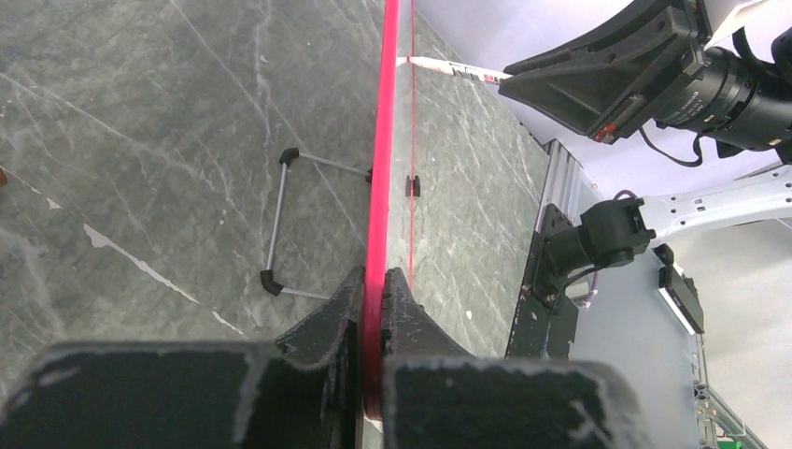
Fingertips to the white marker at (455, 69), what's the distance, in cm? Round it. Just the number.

23

